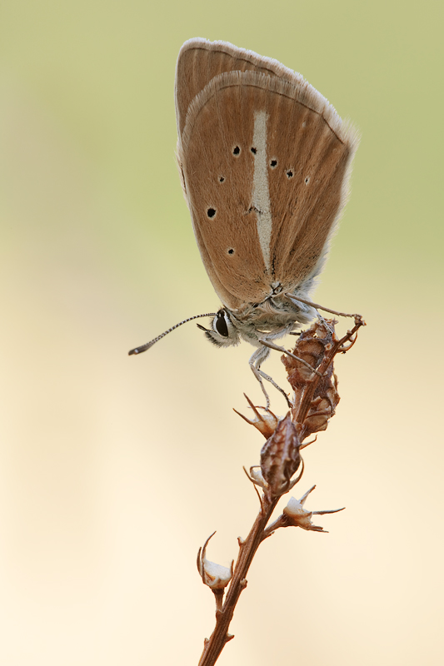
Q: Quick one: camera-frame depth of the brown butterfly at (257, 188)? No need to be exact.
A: About 4 centimetres.
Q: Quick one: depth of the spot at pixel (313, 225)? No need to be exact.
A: About 4 centimetres.
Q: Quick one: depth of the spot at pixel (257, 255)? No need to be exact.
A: About 4 centimetres.
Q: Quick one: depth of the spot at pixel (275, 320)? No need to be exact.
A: About 4 centimetres.
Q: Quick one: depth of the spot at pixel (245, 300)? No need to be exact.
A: About 4 centimetres.
